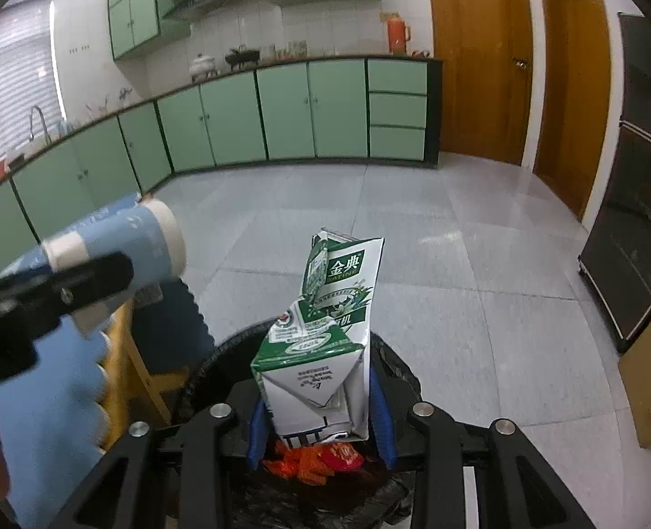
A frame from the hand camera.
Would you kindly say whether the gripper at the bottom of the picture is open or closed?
The gripper is open, with its jaws apart around the carton.
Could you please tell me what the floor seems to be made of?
The floor seems to be made of large, smooth grey tiles.
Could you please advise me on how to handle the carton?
Grip it gently by its sides, as it looks crumpled and could leak any liquid left inside.
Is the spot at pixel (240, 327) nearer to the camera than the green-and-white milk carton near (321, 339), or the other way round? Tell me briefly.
Closer: the green-and-white milk carton near (321, 339)
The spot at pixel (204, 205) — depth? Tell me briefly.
I'd say 1.59 metres.
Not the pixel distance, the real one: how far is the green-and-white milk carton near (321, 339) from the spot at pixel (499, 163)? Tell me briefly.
2.59 metres
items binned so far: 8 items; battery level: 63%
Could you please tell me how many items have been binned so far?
8 items
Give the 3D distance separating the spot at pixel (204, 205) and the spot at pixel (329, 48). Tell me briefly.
approx 1.61 metres
